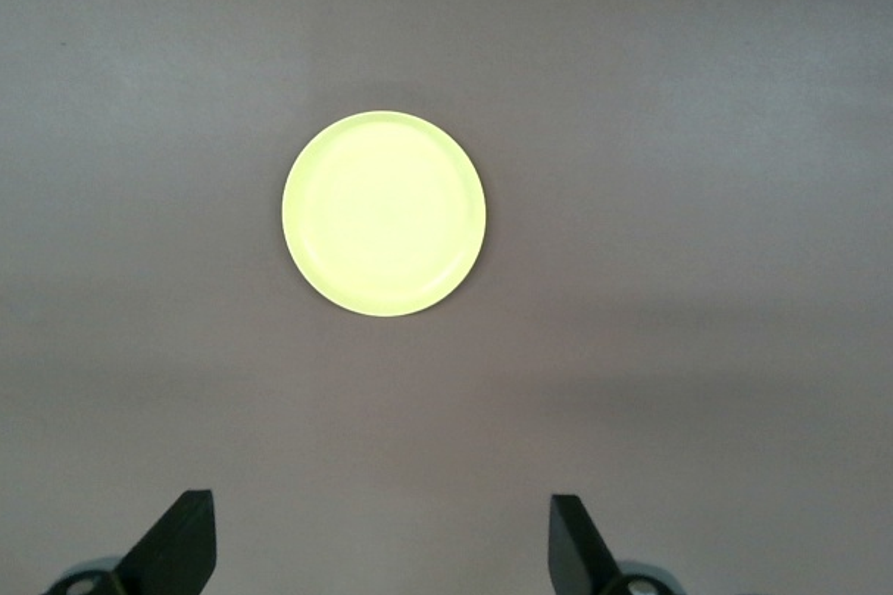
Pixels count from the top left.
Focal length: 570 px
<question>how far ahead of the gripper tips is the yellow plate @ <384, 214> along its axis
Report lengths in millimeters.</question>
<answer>~373 mm</answer>
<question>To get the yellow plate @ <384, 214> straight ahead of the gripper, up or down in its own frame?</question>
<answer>up</answer>
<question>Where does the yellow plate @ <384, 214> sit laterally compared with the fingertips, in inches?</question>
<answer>0.9 in to the left</answer>
